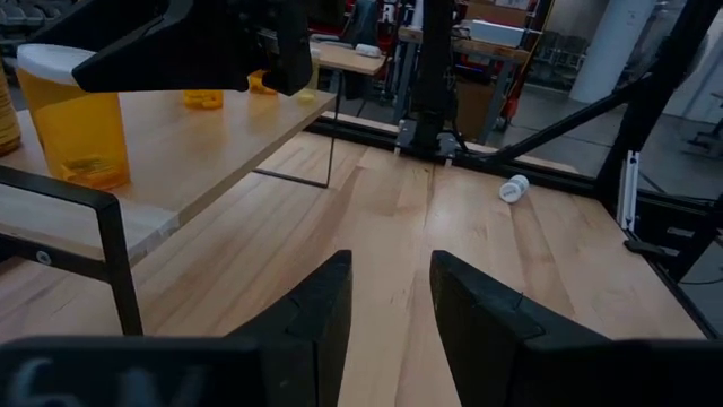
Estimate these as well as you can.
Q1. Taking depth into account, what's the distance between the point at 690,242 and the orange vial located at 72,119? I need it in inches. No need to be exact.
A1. 38 inches

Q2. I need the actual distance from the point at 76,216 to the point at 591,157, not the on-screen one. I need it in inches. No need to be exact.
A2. The distance is about 151 inches.

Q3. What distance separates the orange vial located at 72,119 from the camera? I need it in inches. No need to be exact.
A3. Close to 8 inches.

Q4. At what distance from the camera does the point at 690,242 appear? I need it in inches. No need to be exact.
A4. About 28 inches.

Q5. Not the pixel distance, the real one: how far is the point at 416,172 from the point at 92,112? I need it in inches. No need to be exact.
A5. I get 22 inches.

